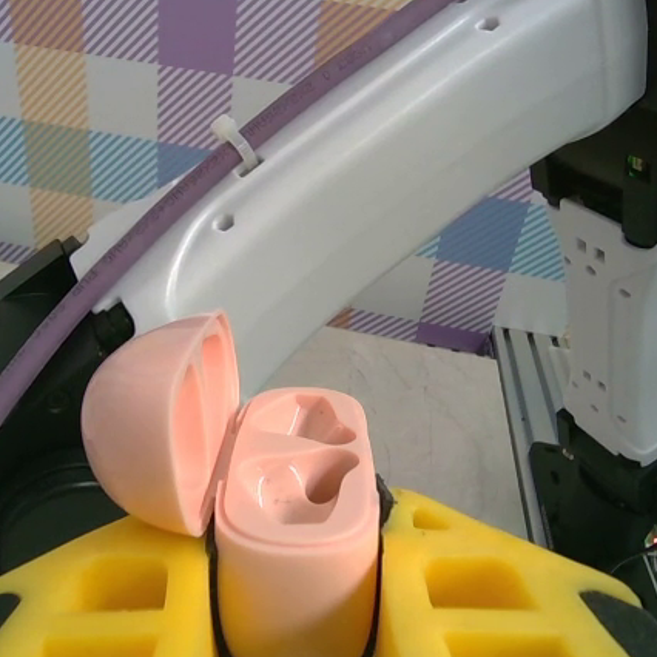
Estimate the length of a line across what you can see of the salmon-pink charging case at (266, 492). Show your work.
True size ≈ 4.8 cm
Edge pixels: (145, 334), (369, 625)
Size in the image = √((369 − 145)² + (625 − 334)²) = 367 px
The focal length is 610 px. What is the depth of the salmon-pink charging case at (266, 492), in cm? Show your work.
Distance from the camera = focal length × true size ÷ size in the image = 610 × 4.8 ÷ 367 = 8.0 cm
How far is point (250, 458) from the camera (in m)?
0.08
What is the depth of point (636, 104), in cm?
20.0
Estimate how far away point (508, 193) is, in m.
0.68
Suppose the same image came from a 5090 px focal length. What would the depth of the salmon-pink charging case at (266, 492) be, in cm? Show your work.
Distance from the camera = focal length × true size ÷ size in the image = 5090 × 4.8 ÷ 367 = 66.6 cm
